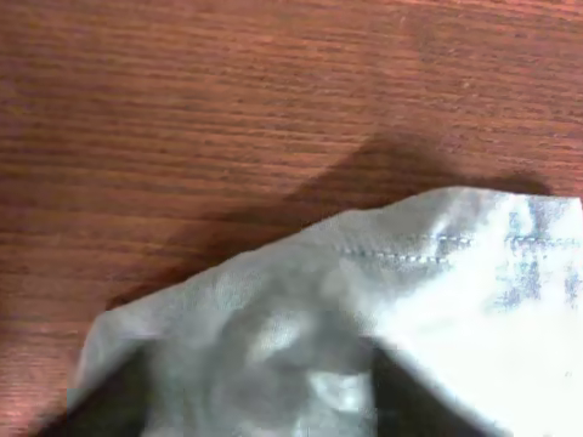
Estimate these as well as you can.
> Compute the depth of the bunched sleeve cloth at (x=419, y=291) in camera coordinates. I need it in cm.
11 cm from the camera.
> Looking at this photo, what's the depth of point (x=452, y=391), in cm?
Point (x=452, y=391) sits about 12 cm away.
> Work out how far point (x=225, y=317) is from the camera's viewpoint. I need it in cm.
It's 10 cm away.
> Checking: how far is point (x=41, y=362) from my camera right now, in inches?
The depth is 4 in.
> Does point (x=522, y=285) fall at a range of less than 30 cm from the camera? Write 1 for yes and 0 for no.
1
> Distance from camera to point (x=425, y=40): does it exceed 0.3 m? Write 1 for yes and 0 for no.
0
